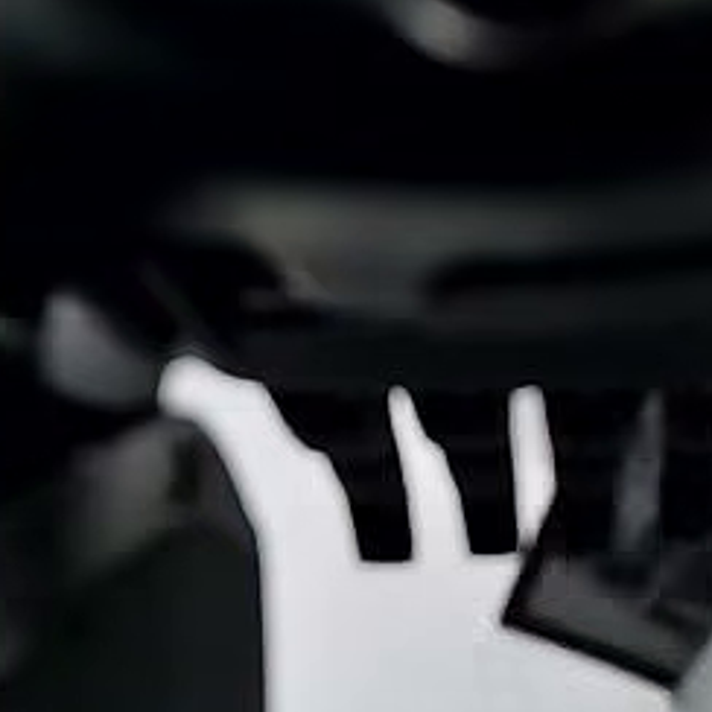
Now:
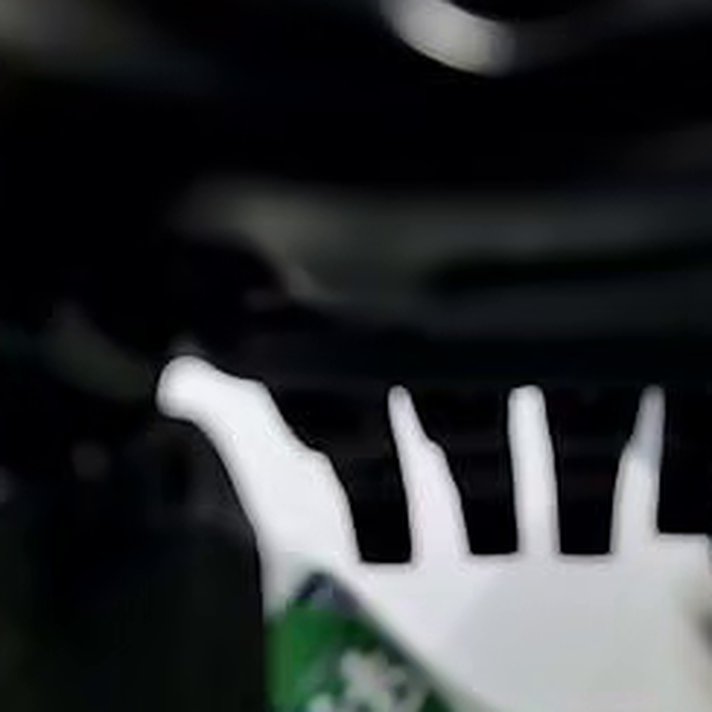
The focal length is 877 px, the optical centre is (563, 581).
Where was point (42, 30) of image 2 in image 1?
on the gripper
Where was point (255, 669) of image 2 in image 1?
on the gripper
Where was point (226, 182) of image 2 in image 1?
on the gripper
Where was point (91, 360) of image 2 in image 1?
on the gripper
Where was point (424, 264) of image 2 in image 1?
on the gripper
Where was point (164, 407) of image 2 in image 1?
on the gripper
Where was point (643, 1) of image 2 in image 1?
on the gripper
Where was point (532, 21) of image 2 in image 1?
on the gripper
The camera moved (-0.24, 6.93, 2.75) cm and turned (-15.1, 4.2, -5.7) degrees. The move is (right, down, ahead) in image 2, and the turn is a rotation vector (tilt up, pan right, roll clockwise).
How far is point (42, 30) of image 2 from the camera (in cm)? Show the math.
Match in image 1: it moves with the camera, so can't triangulate
Depth: about 4.6 cm
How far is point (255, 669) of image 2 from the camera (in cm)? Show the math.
Match in image 1: it moves with the camera, so can't triangulate
Depth: about 7.1 cm
